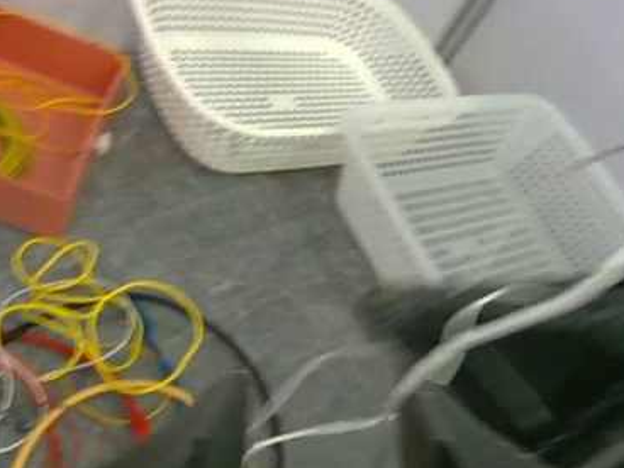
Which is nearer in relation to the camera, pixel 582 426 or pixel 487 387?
pixel 582 426

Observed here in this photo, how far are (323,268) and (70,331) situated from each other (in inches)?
10.14

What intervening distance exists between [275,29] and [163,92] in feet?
0.790

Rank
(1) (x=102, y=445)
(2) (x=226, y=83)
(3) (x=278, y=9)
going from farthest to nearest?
(3) (x=278, y=9) → (2) (x=226, y=83) → (1) (x=102, y=445)

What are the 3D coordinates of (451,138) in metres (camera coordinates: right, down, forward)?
(0.161, -0.109, 0.774)

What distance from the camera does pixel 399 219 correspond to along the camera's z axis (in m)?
0.586

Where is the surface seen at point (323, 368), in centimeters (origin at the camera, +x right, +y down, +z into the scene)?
(1.0, 12.2, 58.9)

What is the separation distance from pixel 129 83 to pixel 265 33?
0.202 metres

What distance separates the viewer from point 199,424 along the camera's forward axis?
10.3 cm

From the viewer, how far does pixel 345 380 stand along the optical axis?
0.591 m

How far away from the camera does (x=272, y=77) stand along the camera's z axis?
80.1cm

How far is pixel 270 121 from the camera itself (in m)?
0.753

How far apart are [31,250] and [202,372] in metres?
0.169

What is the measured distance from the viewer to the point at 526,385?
0.714 ft

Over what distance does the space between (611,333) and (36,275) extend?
0.445m

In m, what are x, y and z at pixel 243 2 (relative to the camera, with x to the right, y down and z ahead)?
(-0.077, -0.261, 0.784)

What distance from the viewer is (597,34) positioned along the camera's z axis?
0.833 metres

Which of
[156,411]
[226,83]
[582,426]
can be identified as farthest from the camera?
[226,83]

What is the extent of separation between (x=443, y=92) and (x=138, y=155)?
0.368 metres

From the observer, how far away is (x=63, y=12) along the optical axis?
0.701 meters

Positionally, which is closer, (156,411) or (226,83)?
(156,411)

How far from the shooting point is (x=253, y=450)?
1.682 ft

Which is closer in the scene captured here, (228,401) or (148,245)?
(228,401)
